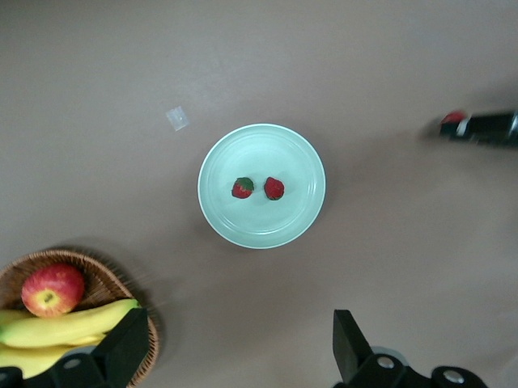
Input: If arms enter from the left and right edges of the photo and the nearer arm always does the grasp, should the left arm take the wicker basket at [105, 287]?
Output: yes
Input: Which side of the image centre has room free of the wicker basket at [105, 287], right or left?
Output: right
